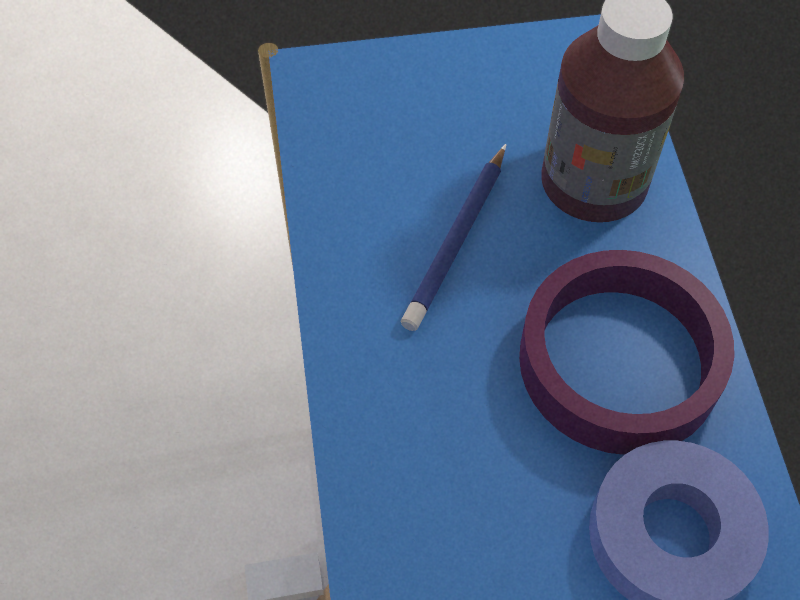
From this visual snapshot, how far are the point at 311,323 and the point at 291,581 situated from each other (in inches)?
20.24

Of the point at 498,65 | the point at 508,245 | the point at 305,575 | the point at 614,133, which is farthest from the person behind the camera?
the point at 305,575

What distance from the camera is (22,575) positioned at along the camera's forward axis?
3.242 feet

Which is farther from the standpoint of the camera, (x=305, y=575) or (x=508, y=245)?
(x=305, y=575)

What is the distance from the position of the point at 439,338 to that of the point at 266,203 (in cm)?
72.1

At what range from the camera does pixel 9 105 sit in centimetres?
127.5

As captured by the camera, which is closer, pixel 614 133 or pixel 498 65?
pixel 614 133

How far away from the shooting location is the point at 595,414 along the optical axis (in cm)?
46.6

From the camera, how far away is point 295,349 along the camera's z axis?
3.635 feet

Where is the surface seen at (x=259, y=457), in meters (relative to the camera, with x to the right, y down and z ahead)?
(-0.136, 0.153, 1.047)

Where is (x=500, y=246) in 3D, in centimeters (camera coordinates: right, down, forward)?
(5.0, -2.7, 53.9)

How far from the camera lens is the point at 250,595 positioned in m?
0.961

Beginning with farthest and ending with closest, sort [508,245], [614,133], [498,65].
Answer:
1. [498,65]
2. [508,245]
3. [614,133]

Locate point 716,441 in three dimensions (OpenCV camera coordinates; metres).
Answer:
(0.142, 0.064, 0.486)

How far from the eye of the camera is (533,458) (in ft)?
1.580

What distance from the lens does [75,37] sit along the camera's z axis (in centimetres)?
133.0

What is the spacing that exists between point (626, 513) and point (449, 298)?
0.447ft

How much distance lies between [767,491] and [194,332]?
74.7 centimetres

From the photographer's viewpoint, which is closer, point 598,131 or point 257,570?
point 598,131

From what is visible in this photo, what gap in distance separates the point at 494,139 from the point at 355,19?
189.5 centimetres

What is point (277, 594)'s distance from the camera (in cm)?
96.1

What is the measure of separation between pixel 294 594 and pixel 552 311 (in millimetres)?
546

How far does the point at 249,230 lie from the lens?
1183 mm
